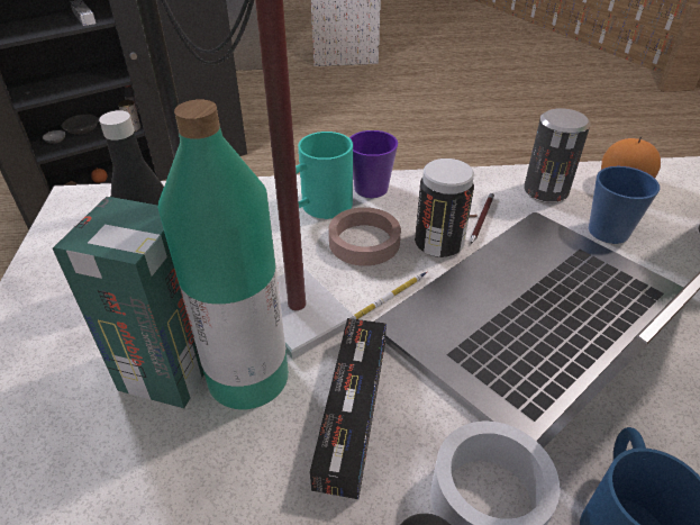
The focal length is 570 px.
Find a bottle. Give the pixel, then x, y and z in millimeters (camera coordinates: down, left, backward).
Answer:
[225, 262], at (0, 99, -446)

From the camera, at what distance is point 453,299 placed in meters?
0.680

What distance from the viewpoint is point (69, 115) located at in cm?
247.2

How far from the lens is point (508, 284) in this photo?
699 millimetres

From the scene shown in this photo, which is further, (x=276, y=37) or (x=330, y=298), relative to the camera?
(x=330, y=298)

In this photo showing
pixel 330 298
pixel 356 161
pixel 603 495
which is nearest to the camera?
pixel 603 495

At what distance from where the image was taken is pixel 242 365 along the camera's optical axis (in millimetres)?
531

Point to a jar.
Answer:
[444,207]

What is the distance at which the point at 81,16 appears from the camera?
2062 mm

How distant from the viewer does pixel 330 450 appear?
504mm

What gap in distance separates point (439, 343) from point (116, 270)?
348mm

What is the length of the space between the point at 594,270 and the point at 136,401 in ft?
1.845

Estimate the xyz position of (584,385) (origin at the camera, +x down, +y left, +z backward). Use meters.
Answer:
(0.126, -0.241, -0.588)

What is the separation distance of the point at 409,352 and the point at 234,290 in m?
0.233

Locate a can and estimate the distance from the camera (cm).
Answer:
(556, 154), 79.0 cm

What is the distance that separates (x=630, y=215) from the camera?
0.735 meters

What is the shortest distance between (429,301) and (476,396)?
13.8 cm

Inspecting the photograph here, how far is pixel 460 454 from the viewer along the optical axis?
1.685 ft

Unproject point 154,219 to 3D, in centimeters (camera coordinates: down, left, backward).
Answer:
(-3.7, 17.1, -49.0)
